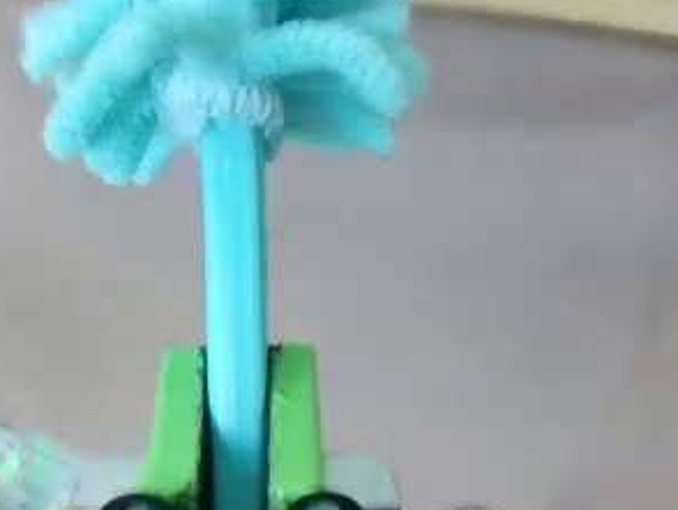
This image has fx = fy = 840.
- What's the as-the-crow-flies distance from the spot at 457,365 to the spot at 646,68 in centimeters? Number only.
= 25.9
- Estimate the camera's range to the spot at 653,51. Measure in centimeters. Number only.
= 55.4
- How far off is the spot at 603,411 from whoever took this picture in centimeters? Number only.
= 58.9
- How much farther from the camera is the spot at 646,68 than the spot at 151,105 in centimeters? Number only.
= 41.6
- Relative to the camera, is the spot at 229,416 nearer than the spot at 457,365?
= yes
